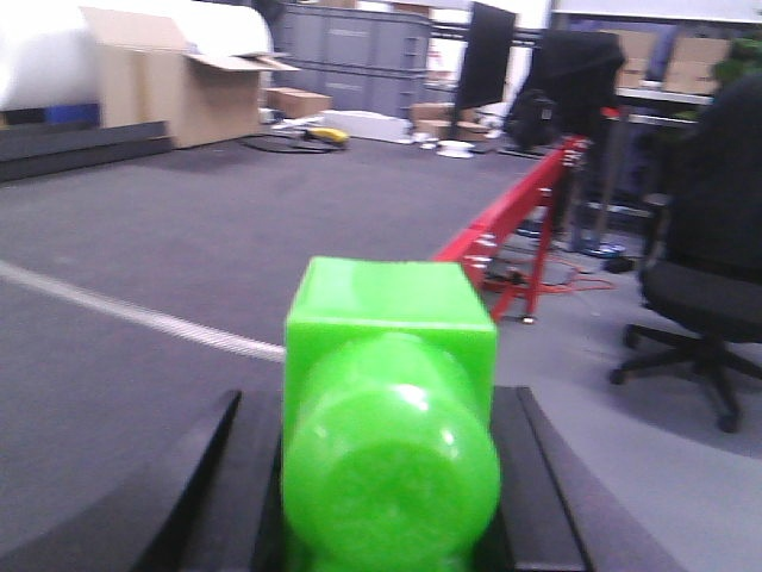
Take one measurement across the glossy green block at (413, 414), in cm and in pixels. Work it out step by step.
True size ~ 3.2 cm
Edge pixels: (283, 414), (488, 414)
Size in pixels = 488 - 283 = 205 px
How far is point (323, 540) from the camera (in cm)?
8.2
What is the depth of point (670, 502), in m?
1.681
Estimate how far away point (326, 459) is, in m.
0.079
